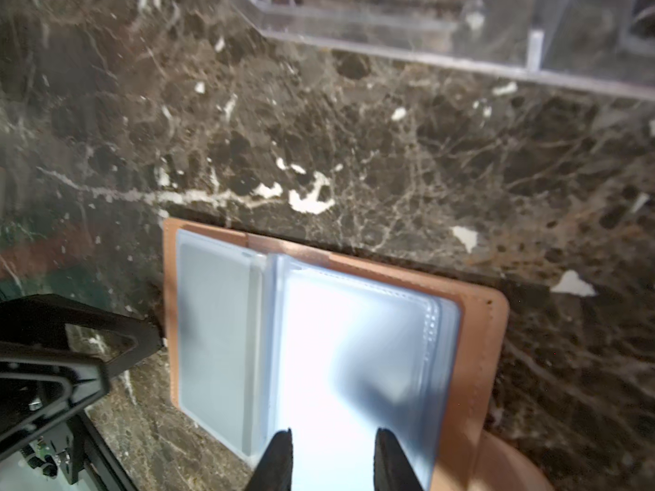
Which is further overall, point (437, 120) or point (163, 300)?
point (163, 300)

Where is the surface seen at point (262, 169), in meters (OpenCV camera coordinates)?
(-0.027, -0.029, 0.133)

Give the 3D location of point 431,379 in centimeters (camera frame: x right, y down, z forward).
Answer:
(3.2, 3.8, 9.2)

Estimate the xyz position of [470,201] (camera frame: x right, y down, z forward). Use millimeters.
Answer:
(41, -12, 90)

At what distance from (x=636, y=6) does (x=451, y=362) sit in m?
0.087

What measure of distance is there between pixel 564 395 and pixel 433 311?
0.039m

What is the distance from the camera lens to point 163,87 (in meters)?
0.165

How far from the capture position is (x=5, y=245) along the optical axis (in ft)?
1.172

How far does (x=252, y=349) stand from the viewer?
13.1 cm

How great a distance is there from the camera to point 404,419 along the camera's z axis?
97 mm

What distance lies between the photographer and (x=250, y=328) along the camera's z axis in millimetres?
130

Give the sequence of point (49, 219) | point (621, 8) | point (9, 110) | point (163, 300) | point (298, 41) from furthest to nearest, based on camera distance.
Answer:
1. point (9, 110)
2. point (49, 219)
3. point (163, 300)
4. point (298, 41)
5. point (621, 8)

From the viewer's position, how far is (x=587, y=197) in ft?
0.250

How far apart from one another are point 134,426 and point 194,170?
189 millimetres

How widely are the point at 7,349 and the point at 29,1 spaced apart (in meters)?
0.261

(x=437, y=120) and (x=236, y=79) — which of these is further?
(x=236, y=79)

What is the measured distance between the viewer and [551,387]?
0.082 metres

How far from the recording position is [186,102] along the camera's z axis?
15.7 cm

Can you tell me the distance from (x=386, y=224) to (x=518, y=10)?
0.199ft

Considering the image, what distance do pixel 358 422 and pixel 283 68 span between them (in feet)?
0.410

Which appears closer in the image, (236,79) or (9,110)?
(236,79)

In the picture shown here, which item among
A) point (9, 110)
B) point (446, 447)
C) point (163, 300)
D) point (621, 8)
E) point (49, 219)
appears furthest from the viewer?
point (9, 110)

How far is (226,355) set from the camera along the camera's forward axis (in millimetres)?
141
